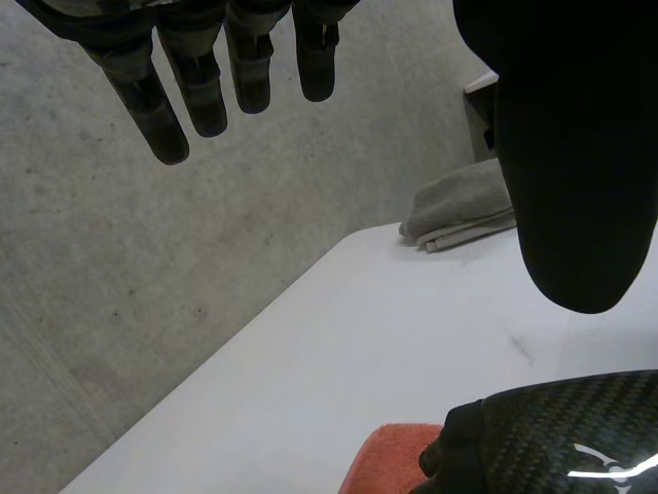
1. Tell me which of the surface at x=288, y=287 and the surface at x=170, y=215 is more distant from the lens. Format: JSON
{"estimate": "surface at x=288, y=287"}
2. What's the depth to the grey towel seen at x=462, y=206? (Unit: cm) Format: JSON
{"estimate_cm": 60.6}
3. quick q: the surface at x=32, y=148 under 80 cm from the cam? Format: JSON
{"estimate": true}
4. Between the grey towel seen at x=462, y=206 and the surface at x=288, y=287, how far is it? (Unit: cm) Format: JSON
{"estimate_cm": 39.5}
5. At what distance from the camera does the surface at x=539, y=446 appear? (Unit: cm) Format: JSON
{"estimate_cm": 14.6}
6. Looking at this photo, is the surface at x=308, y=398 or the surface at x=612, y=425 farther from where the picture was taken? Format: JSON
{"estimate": "surface at x=308, y=398"}
